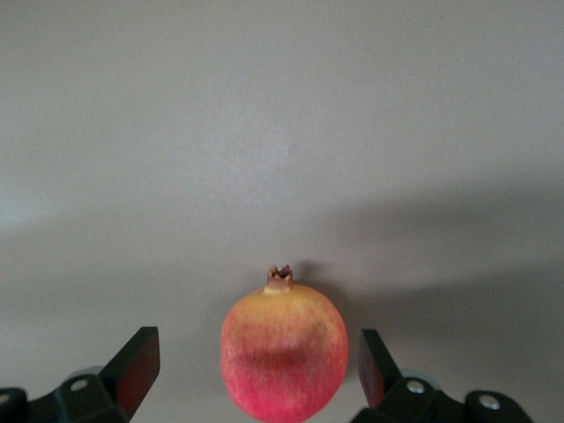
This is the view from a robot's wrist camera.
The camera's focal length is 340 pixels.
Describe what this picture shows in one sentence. A red and yellow pomegranate sits on a plain grey surface between the two black fingers of a gripper.
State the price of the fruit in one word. Unknown
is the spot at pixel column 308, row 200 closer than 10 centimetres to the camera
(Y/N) N
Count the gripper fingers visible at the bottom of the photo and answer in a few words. Two gripper fingers.
